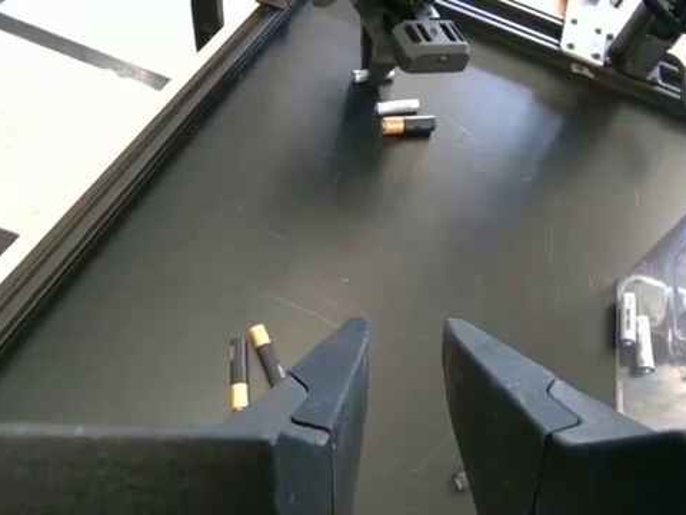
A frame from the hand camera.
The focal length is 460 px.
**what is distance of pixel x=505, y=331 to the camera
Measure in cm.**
33.3 centimeters.

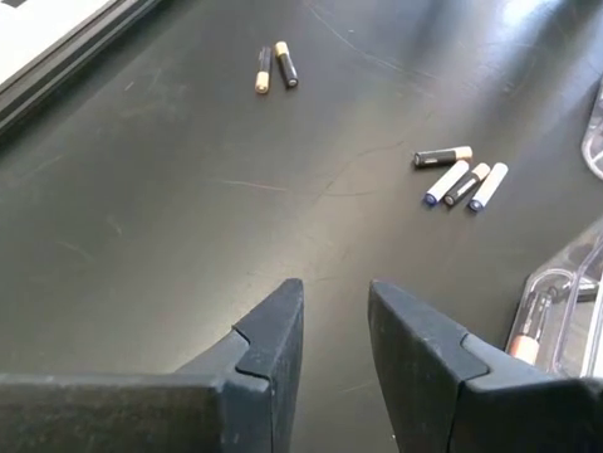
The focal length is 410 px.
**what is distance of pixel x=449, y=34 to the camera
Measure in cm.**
37.9 centimeters.

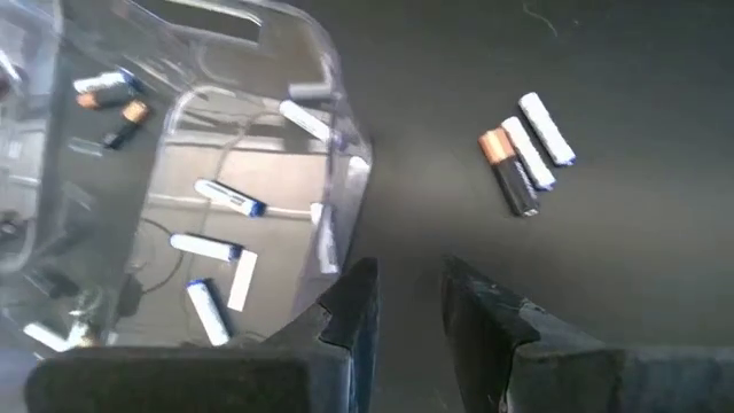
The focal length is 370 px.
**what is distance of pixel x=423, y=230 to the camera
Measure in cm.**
21.8 centimeters.

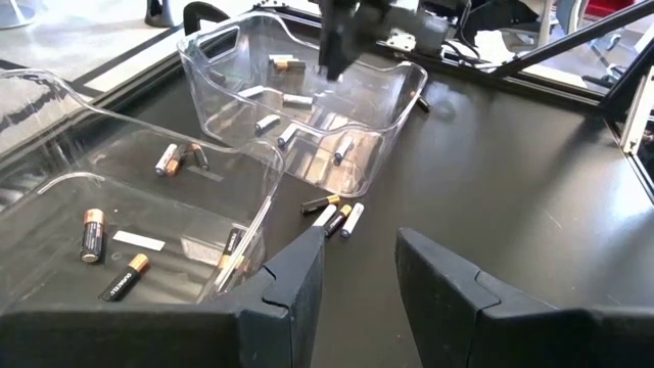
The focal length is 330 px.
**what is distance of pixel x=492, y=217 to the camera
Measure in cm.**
39.7 centimeters.

